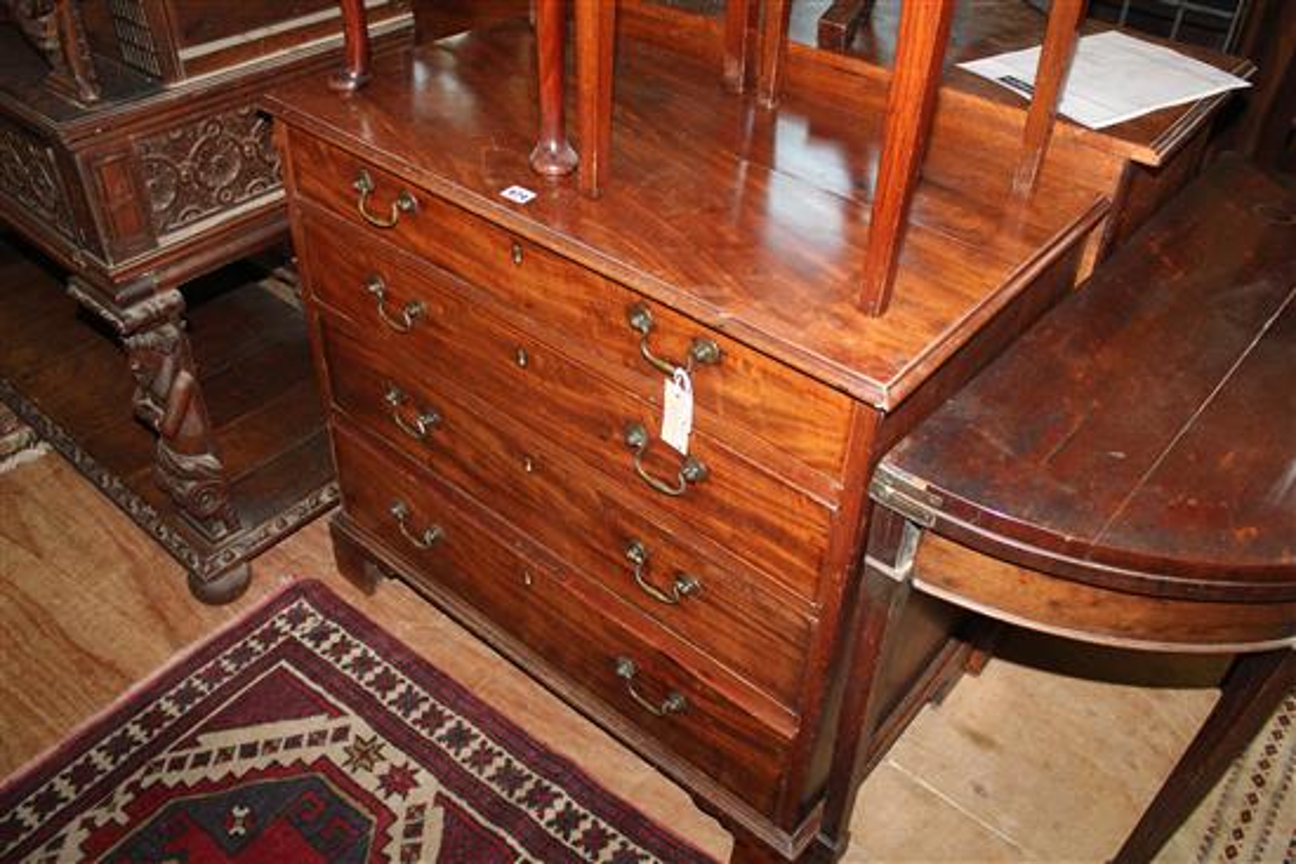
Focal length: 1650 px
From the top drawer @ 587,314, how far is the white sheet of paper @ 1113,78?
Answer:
0.62 m
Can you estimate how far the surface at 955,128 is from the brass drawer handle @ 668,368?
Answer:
0.42 m
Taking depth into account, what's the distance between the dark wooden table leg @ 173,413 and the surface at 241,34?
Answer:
0.48 m
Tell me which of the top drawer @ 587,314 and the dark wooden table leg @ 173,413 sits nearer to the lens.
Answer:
the top drawer
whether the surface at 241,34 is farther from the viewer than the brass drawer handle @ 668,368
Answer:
yes
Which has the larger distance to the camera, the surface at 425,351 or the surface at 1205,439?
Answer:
the surface at 425,351
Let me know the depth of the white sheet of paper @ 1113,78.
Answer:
1.73 m
